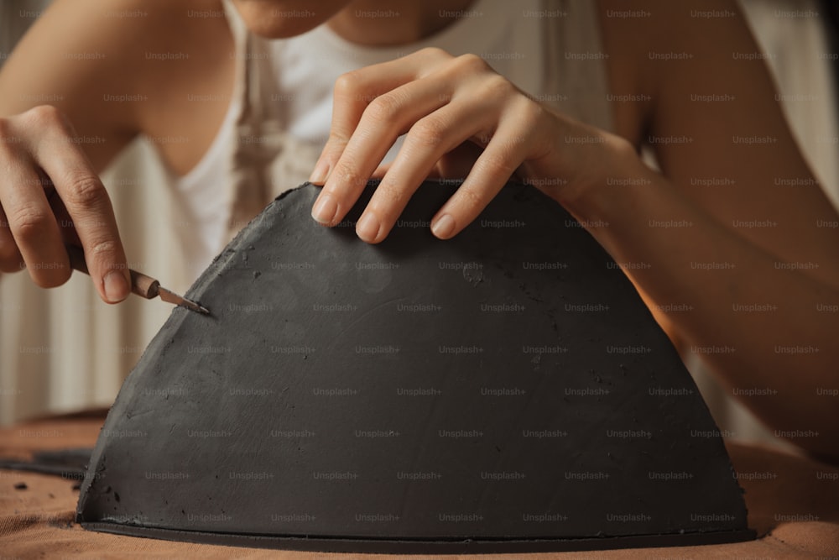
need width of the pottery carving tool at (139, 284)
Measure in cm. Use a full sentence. The width across the pottery carving tool at (139, 284) works out to 0.9 cm.
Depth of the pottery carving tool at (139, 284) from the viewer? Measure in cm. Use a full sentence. The pottery carving tool at (139, 284) lies at roughly 48.0 cm from the camera.
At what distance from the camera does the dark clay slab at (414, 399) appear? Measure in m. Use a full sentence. In camera coordinates, the dark clay slab at (414, 399) has a depth of 0.444 m.
